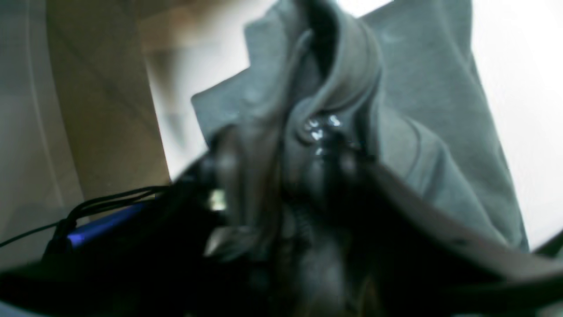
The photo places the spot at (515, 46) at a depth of 11.8 centimetres.
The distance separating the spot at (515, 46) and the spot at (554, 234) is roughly 10.6 centimetres.
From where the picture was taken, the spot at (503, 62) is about 12.1 centimetres away.
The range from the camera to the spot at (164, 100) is 16.7 centimetres.
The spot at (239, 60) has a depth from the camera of 14.8 centimetres.
